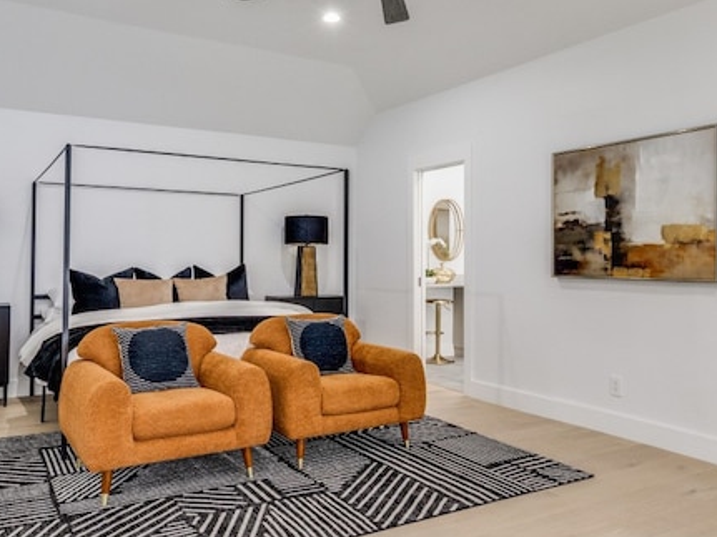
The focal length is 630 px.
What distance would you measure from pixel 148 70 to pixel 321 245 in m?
2.43

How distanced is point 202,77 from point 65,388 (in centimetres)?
315

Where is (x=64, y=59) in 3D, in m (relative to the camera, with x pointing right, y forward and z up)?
(-2.29, 4.82, 1.63)

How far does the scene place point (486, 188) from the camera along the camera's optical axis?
17.0 ft

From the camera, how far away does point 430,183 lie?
7.36m

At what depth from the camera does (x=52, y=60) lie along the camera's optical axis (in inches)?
189

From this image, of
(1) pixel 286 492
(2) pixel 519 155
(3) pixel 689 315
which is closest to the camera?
(1) pixel 286 492

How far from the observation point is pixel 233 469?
3.41 meters

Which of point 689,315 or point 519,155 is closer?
point 689,315

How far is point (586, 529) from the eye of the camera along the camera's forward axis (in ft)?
8.95

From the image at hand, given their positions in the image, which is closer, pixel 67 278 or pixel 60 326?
pixel 67 278

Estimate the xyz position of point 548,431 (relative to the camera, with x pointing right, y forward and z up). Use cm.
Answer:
(128, 430, -110)

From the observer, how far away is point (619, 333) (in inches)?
165

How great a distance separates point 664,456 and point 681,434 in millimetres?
177

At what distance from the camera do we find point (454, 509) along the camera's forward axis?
294 centimetres

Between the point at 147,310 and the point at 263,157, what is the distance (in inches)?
94.6

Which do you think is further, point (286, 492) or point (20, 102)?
point (20, 102)

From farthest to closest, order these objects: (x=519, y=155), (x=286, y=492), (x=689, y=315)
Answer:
(x=519, y=155)
(x=689, y=315)
(x=286, y=492)

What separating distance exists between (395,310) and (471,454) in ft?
8.59

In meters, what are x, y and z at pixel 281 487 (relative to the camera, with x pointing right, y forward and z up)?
(-0.39, 3.16, -1.11)

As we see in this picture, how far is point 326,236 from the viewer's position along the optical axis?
6310mm

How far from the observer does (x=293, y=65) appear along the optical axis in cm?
559

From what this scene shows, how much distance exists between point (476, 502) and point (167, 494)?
58.8 inches
